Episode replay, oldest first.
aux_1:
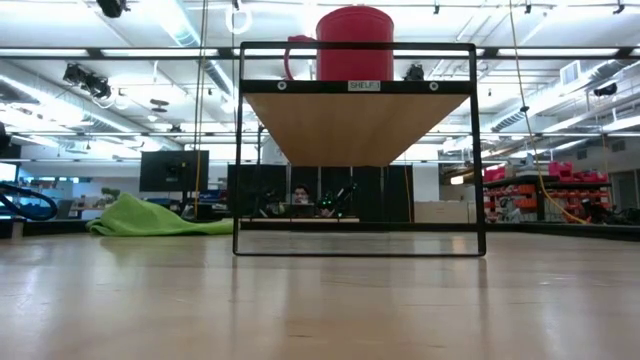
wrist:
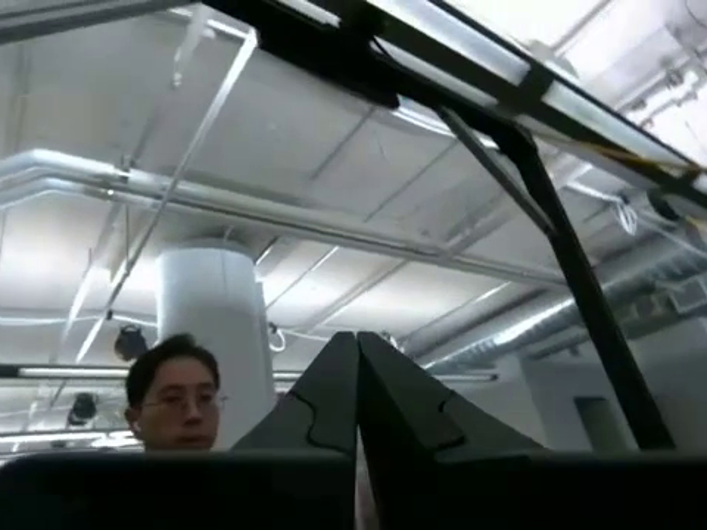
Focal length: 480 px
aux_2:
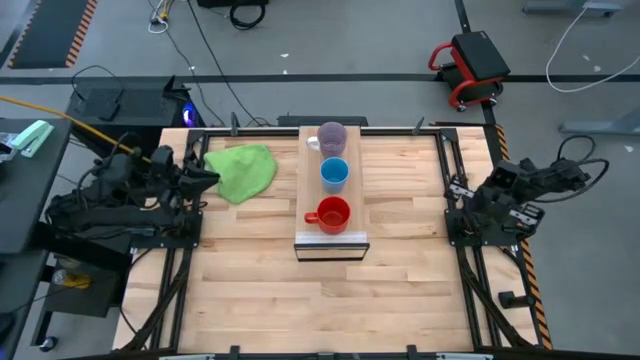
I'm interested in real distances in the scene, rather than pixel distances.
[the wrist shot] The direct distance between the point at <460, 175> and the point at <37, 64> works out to 244 cm.
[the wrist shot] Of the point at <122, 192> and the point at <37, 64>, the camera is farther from the point at <122, 192>.
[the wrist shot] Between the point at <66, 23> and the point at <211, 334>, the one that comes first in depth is the point at <66, 23>.
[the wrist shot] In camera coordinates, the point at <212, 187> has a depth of 277 cm.
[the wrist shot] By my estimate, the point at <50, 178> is 225 cm from the camera.
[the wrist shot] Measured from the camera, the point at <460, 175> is 324 cm away.
